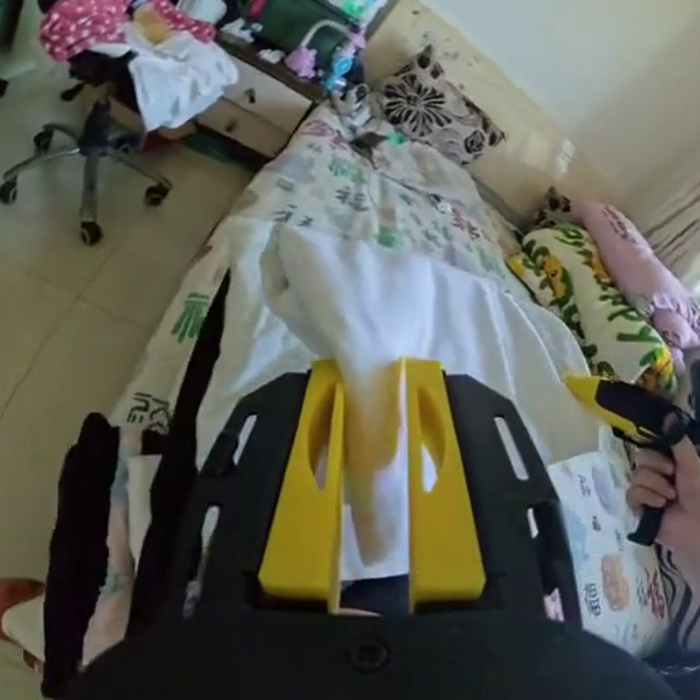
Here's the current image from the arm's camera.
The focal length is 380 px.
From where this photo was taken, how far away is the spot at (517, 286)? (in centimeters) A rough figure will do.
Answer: 145 centimeters
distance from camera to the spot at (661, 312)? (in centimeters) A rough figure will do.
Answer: 126 centimeters
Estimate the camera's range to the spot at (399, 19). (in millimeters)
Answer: 1489 millimeters
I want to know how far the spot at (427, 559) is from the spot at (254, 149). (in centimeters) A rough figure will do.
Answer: 189 centimeters
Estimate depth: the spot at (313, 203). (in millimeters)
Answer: 971 millimeters
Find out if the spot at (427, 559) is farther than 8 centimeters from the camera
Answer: no
